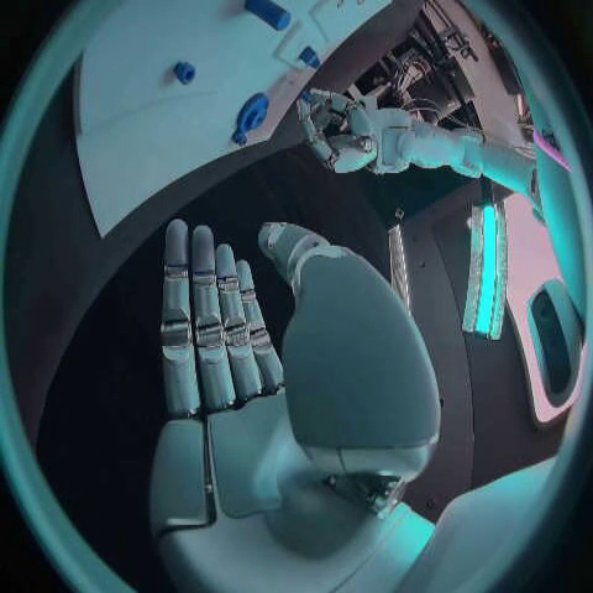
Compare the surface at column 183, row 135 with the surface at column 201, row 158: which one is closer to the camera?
the surface at column 183, row 135
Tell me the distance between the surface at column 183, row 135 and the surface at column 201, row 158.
2.8 inches
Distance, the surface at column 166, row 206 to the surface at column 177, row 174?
2.7 inches
